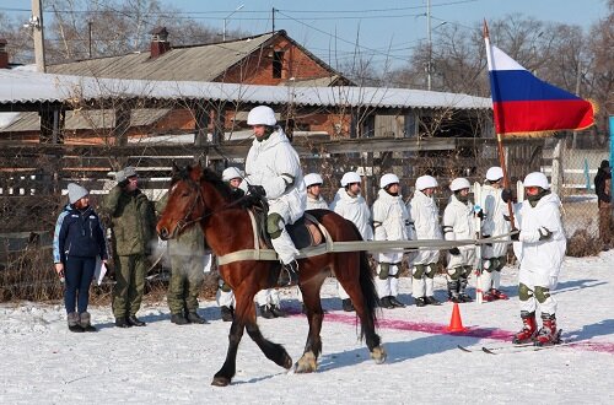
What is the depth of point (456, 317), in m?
13.133
